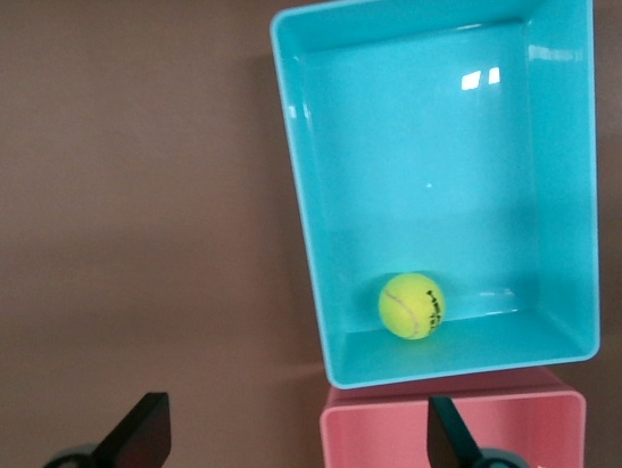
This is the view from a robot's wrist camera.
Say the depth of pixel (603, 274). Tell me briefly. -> Pixel (603, 274) has a depth from the camera of 0.446m.
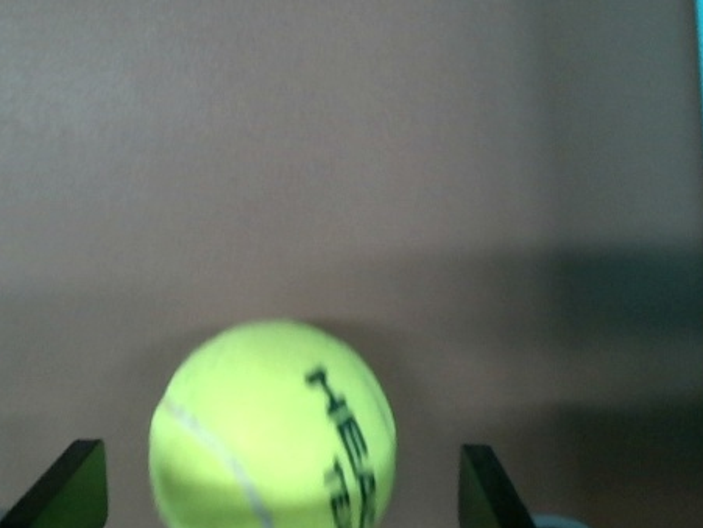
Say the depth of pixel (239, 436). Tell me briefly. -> Pixel (239, 436) has a depth from the camera of 0.135m.
